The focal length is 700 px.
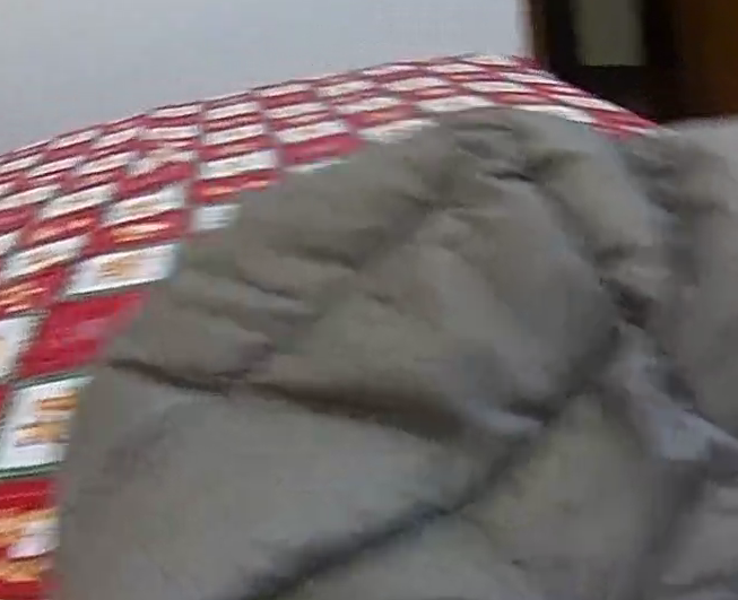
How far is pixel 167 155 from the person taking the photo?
0.839 metres

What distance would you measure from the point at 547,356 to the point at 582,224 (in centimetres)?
3.8

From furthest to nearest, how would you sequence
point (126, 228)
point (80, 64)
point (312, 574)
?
1. point (80, 64)
2. point (126, 228)
3. point (312, 574)

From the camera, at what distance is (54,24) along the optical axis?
183.6 cm

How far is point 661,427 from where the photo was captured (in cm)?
14.6

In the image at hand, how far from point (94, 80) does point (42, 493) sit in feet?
6.327

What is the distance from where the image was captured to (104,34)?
1.884 m

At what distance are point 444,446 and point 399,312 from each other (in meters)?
0.035

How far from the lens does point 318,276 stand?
0.180 m

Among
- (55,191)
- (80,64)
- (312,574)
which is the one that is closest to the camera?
(312,574)

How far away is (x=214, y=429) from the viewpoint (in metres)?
0.160

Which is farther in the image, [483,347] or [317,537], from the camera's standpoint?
[483,347]

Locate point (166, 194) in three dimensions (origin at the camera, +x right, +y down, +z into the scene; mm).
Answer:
(-199, -110, 678)

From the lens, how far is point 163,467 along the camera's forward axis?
0.154 metres

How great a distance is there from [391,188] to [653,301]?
74 mm

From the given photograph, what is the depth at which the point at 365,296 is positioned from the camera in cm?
17.4

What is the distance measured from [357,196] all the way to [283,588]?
106mm

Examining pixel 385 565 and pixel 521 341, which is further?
pixel 521 341

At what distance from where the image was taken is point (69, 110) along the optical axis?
1.946 metres

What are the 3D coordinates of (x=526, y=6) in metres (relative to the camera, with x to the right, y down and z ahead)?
(0.549, -0.962, 2.091)

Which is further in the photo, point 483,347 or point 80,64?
point 80,64

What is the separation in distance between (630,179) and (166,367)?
13.7 cm

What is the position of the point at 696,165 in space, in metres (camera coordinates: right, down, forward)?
(0.089, -0.039, 0.171)
